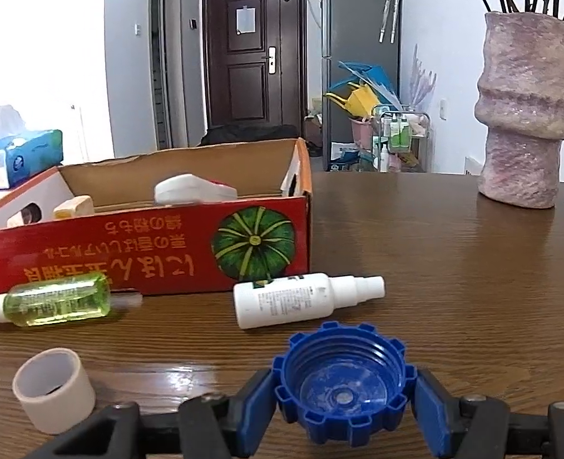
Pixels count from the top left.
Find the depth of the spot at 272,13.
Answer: 4246 millimeters
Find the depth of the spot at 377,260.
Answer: 339 millimeters
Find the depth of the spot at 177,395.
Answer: 210 millimeters
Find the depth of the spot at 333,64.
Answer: 2849 millimeters
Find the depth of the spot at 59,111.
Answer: 2608 millimeters
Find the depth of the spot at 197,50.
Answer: 4342 millimeters
